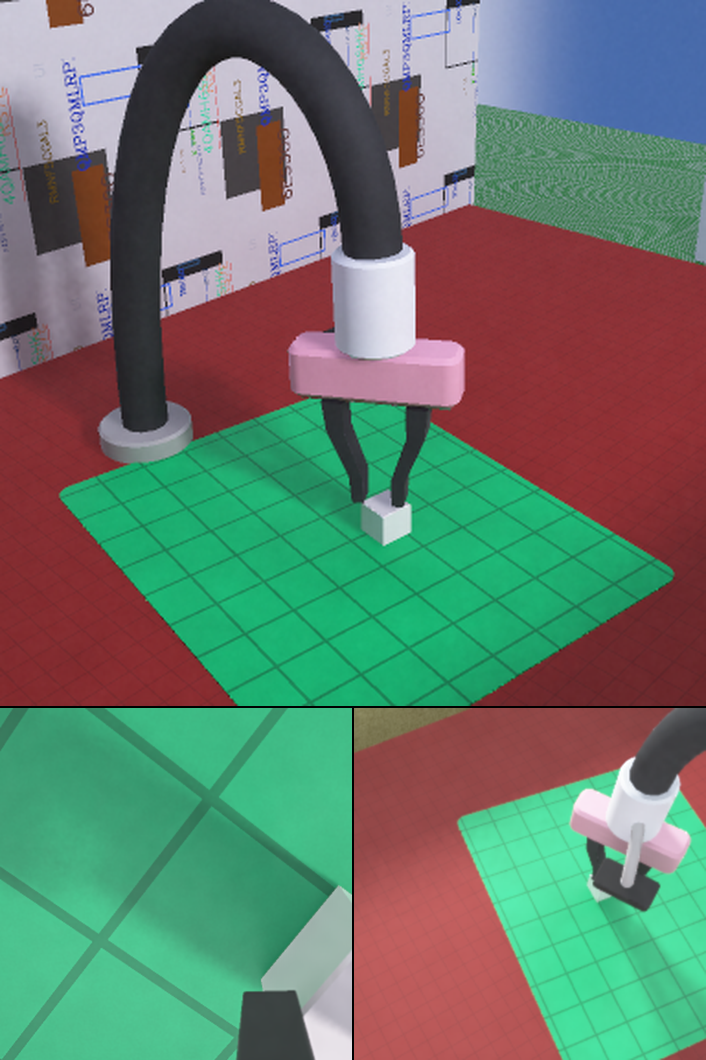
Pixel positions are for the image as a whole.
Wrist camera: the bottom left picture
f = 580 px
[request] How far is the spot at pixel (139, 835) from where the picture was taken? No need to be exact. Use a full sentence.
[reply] The spot at pixel (139, 835) lies at roughly 130 millimeters from the camera.
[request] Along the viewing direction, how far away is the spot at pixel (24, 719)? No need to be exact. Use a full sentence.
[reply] Relative to the camera, the spot at pixel (24, 719) sits at a depth of 125 millimeters.
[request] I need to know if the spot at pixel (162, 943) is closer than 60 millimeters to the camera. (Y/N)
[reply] N
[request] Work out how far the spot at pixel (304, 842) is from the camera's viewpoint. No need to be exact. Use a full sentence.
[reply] The camera depth at the spot at pixel (304, 842) is 128 millimeters.
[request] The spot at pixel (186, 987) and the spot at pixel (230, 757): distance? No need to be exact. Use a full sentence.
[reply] distance from the spot at pixel (186, 987) to the spot at pixel (230, 757) is roughly 56 millimeters
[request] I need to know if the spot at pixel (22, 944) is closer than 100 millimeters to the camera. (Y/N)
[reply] N
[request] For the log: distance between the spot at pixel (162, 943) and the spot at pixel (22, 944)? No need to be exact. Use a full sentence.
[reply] The vector from the spot at pixel (162, 943) to the spot at pixel (22, 944) has a length of 33 millimeters.
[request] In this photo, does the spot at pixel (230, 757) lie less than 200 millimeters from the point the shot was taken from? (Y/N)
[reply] Y
